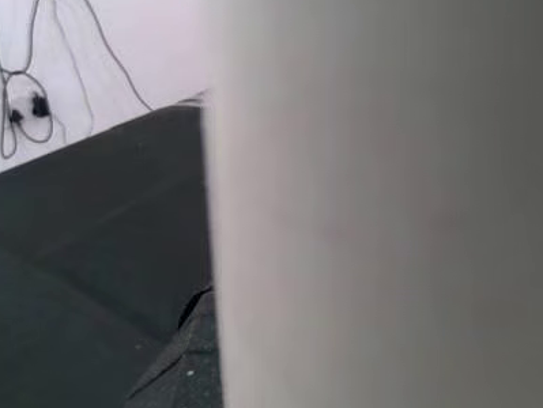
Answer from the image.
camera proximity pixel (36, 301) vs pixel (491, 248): Pixel (491, 248).
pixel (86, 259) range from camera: 17 inches.
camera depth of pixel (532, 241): 2 inches.
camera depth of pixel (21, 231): 18 inches.
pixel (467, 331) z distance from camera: 2 inches.
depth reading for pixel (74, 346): 14 inches.
